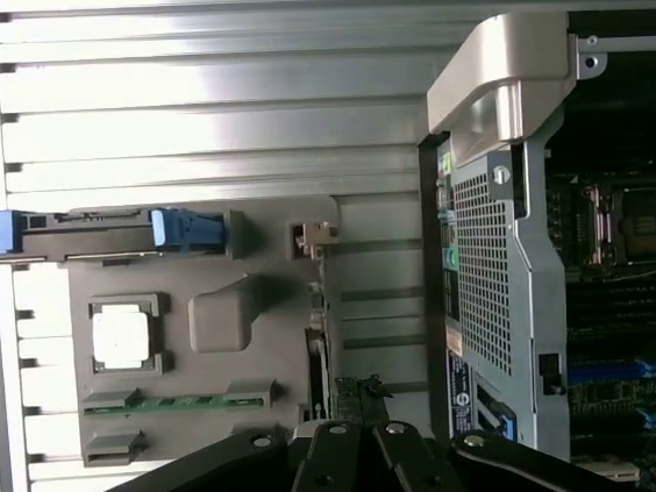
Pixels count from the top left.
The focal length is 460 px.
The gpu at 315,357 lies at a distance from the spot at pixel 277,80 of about 22.3 centimetres.
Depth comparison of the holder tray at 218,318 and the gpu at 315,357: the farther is the gpu.
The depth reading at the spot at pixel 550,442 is 21.0 centimetres.
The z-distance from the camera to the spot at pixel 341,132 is 37.6 centimetres.
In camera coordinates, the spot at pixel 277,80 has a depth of 37.4 centimetres.
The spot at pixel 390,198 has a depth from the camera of 37.7 centimetres.
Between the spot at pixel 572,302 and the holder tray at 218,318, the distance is 28.0 centimetres.
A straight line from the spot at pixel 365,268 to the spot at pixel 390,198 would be 6.1 centimetres long.
